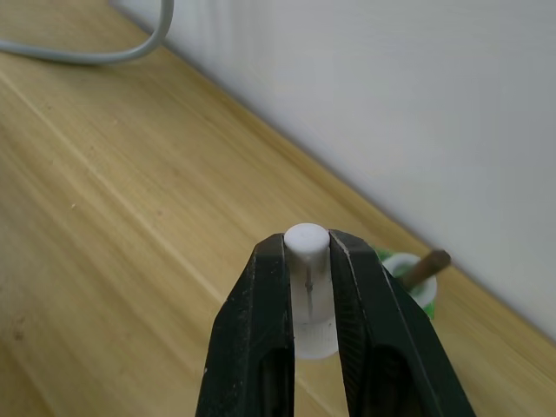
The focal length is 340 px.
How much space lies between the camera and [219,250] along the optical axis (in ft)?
0.72

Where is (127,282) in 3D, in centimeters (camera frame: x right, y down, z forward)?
(-8.8, 4.5, 19.7)

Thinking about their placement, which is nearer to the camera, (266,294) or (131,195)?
(266,294)

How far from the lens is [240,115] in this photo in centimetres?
29.1

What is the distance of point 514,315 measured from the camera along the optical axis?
25.0 centimetres

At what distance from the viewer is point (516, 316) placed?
250mm

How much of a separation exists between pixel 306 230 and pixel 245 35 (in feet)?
0.79

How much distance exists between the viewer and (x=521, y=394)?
0.717 feet

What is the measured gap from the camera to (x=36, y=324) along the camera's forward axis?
186 mm

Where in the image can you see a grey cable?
(96,55)

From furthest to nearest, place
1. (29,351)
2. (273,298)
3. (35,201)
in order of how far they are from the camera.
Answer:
(35,201) → (29,351) → (273,298)

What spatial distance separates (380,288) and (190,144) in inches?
8.84

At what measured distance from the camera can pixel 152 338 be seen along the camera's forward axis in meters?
0.18

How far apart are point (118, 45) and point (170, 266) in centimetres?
21.4

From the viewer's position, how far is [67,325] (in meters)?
0.19

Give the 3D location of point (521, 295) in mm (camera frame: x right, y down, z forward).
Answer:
(190, 70, 261)

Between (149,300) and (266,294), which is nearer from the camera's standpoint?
(266,294)

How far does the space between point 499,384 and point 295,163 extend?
0.683 feet
